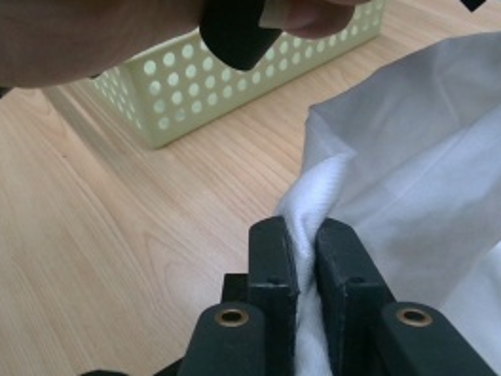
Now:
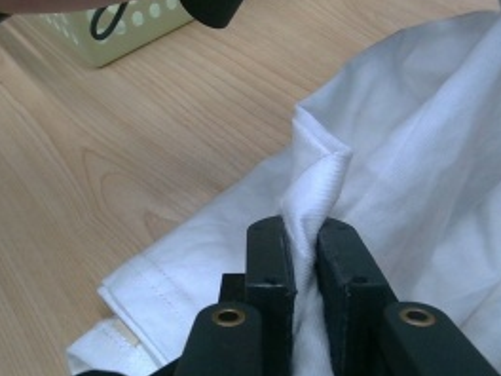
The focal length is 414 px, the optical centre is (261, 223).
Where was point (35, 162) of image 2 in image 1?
[101, 245]
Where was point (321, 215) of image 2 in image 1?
moved
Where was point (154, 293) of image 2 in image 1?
out of view
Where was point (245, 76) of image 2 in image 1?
[295, 169]
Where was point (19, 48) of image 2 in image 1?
[80, 120]
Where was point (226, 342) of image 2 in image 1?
on the gripper
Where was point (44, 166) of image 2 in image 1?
[110, 249]
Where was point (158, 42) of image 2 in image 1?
[211, 125]
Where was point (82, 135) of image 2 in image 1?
[144, 220]
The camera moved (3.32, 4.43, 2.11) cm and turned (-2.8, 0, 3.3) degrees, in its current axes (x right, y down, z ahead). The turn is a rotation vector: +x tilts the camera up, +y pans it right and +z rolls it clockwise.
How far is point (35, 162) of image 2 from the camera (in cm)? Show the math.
Match in image 1: (101, 245)
Lens distortion: small
With the camera's turn undone = (101, 245) rotated by (2.8, 0, -3.3) degrees = (102, 234)
Shift in y = 234 - 162 = 72 px
Pixels from centre = 234 - 223 = 11 px
Depth = (focal length × move down - pixels from centre × move ahead) / shift = (414 × 4.43 - 11 × 2.11) / 72 = (1834.02 - 23.21) / 72 = 1810.81 / 72 = 25.2 cm
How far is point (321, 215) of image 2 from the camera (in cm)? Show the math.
Match in image 1: it moved, so can't triangulate
Depth by eye ≈ 10.3 cm
